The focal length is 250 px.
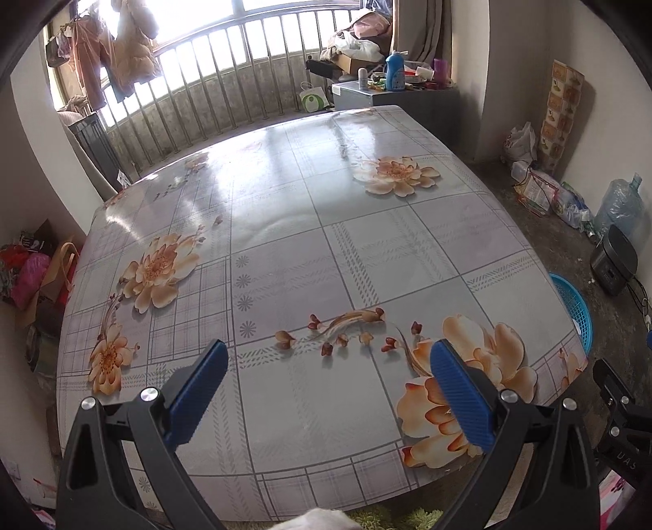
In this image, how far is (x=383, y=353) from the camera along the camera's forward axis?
0.167 meters

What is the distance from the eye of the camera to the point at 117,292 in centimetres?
23.3

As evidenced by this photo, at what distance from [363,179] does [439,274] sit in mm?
156

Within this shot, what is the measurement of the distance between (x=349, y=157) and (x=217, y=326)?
0.915 feet

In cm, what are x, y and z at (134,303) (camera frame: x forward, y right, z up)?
(21.9, -21.6, -3.3)

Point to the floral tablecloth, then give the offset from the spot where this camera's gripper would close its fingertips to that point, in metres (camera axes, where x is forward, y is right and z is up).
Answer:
(285, 253), offset (0.102, -0.039, 0.055)

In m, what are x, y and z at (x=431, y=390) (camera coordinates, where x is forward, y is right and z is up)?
(0.144, 0.070, -0.077)

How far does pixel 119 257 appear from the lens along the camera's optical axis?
0.271 metres

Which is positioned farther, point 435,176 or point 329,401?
point 435,176

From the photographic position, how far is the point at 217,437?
138 millimetres

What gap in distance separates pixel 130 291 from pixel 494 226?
422mm

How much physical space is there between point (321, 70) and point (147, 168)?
172.2cm

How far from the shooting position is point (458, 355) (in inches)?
3.64

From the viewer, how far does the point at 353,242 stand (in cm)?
23.2

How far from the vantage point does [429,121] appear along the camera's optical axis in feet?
3.172

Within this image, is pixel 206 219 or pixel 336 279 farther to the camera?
pixel 206 219

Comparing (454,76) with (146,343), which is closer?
(146,343)

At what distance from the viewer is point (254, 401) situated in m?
0.154
